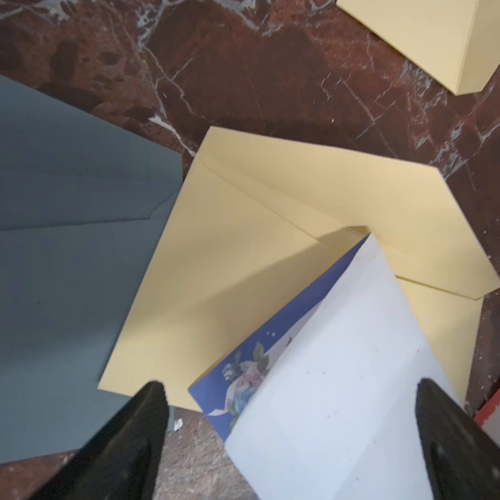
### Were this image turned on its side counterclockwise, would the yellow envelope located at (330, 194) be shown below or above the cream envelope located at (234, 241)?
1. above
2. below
1

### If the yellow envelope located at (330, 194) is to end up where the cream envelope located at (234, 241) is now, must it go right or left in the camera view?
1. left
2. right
1

